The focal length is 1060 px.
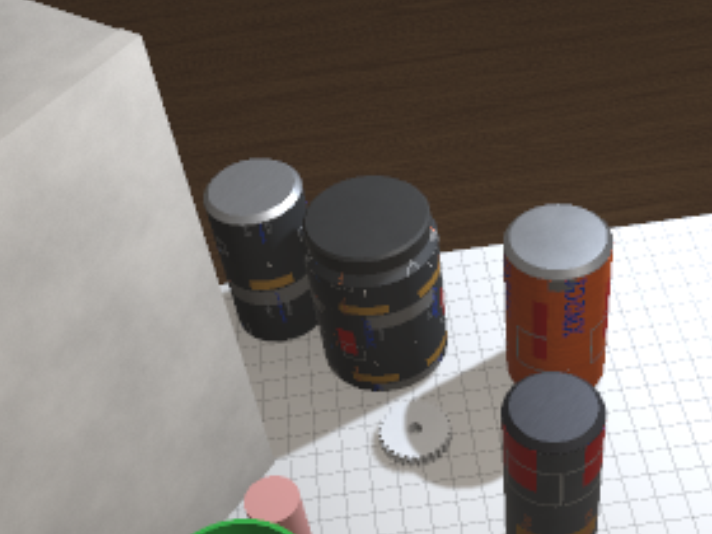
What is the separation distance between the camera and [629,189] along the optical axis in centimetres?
210.7

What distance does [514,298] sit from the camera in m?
0.650

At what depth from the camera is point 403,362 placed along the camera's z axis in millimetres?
700

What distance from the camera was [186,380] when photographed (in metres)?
0.583

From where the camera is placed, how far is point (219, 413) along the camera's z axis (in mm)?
621

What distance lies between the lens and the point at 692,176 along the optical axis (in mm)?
2111

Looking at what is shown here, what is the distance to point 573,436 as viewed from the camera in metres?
0.517

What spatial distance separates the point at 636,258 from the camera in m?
0.787
